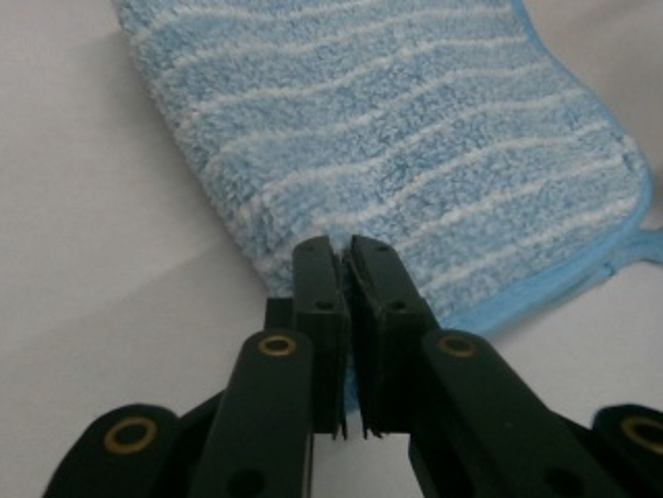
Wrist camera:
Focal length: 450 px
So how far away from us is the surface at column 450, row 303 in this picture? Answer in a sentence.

The surface at column 450, row 303 sits 11.2 centimeters from the camera.

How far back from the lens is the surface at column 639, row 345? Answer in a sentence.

From the viewpoint of this photo, the surface at column 639, row 345 is 15.6 centimeters away.

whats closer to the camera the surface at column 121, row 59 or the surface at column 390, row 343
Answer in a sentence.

Looking at the surface at column 121, row 59 and the surface at column 390, row 343, what sits nearer the lens is the surface at column 390, row 343.

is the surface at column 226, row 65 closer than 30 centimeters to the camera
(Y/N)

Y

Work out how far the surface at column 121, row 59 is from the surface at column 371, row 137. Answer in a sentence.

The surface at column 121, row 59 and the surface at column 371, row 137 sit about 8.9 centimeters from each other.

